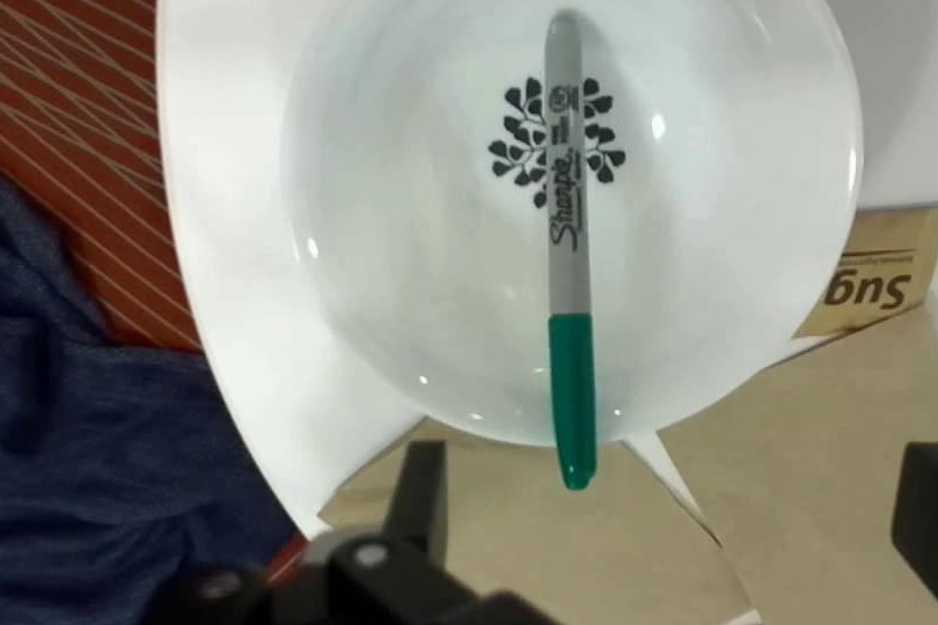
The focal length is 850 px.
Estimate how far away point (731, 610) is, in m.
0.372
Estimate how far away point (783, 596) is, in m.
0.365
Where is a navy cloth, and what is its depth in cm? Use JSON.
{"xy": [7, 461], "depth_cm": 59.1}
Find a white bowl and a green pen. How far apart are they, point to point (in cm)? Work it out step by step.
White bowl: pixel (727, 146), depth ≈ 25.1 cm
Green pen: pixel (573, 360), depth ≈ 24.3 cm
Gap in the image plane ≈ 7.9 cm
Depth gap = 25.1 - 24.3 = 0.8 cm
Distance = √(gap in the image plane² + depth gap²) = √(7.9² + 0.8²) = 7.9 cm
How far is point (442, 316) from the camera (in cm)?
26.5
